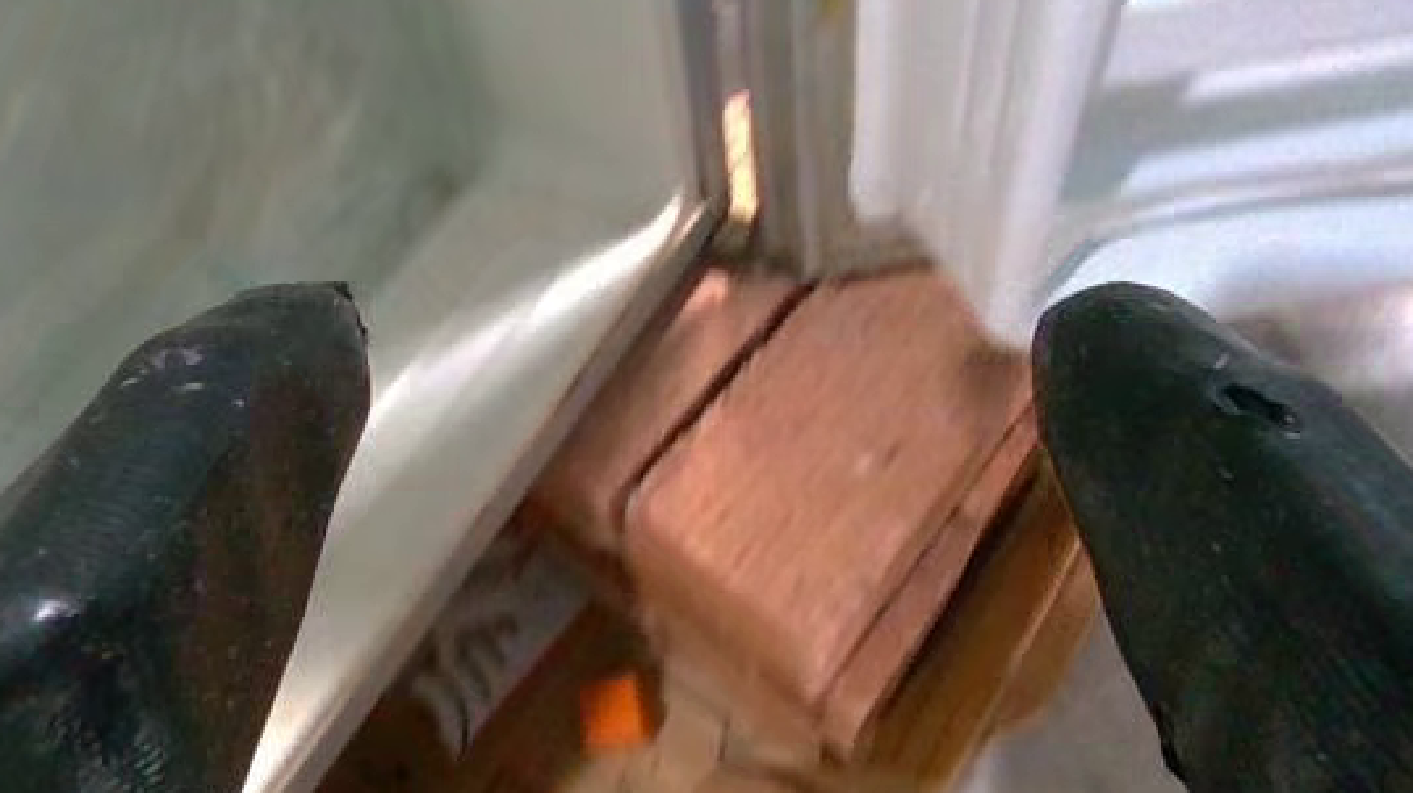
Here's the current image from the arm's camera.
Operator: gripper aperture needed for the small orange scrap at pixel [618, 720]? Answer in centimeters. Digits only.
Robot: 3.8
